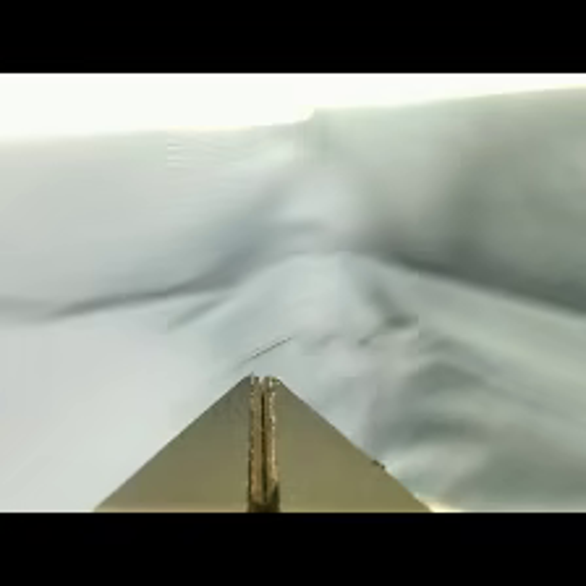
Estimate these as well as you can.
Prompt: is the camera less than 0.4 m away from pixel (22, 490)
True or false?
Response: True

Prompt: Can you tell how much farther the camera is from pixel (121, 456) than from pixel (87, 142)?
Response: 0.043 m

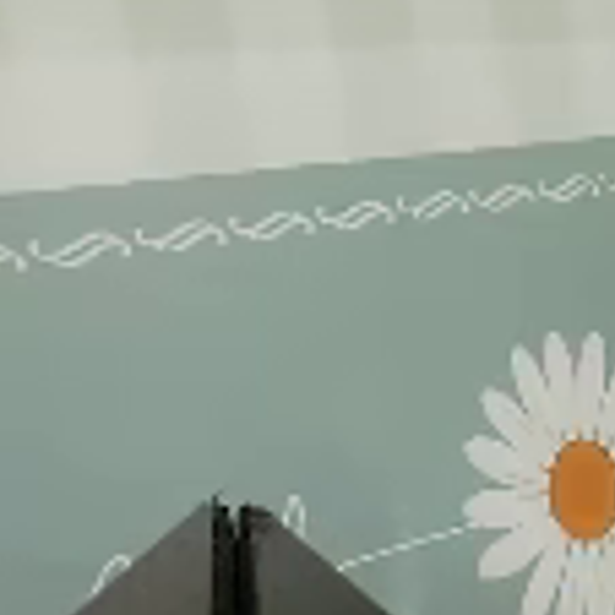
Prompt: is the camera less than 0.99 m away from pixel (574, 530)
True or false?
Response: True

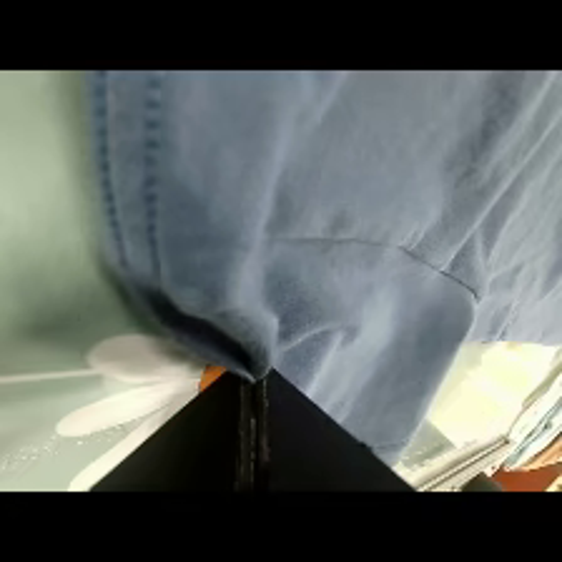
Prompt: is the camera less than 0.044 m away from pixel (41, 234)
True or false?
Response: False

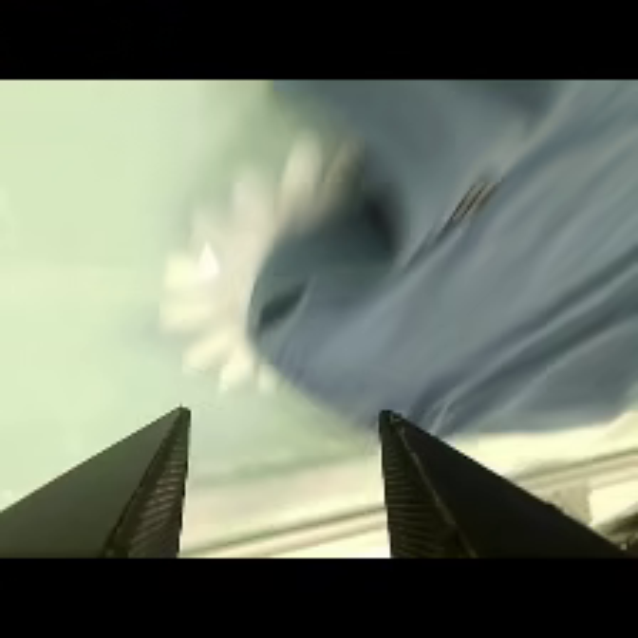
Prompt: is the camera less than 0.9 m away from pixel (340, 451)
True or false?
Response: True

